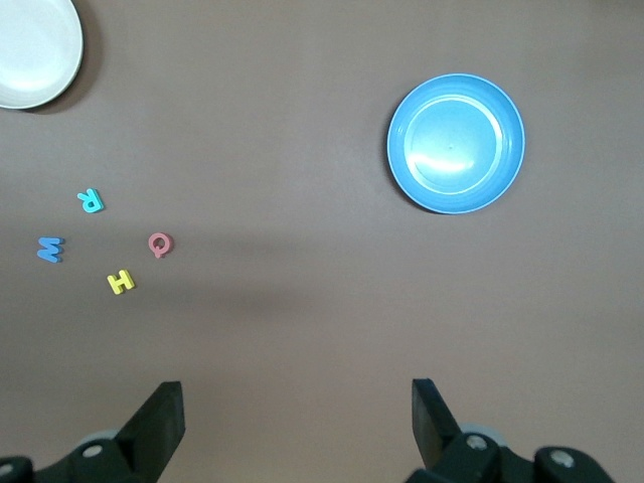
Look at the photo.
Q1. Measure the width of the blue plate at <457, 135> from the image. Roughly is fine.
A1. 20 centimeters.

